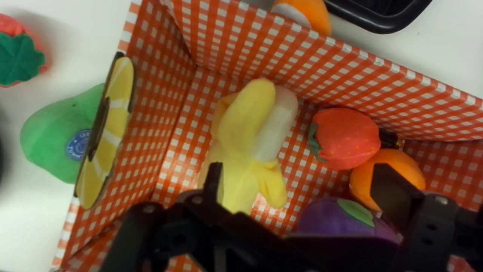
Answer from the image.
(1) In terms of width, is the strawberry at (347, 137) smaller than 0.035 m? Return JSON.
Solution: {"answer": false}
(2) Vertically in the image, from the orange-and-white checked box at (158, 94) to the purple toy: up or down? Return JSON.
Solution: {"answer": "down"}
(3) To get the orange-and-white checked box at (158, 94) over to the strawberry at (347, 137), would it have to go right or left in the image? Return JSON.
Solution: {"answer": "right"}
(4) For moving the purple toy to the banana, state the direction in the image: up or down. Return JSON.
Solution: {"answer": "up"}
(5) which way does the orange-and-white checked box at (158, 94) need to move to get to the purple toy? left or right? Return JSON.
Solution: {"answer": "right"}
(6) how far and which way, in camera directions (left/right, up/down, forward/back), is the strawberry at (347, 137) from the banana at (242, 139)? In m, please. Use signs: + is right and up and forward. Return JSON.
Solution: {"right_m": 0.080, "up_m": 0.001, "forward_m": 0.022}
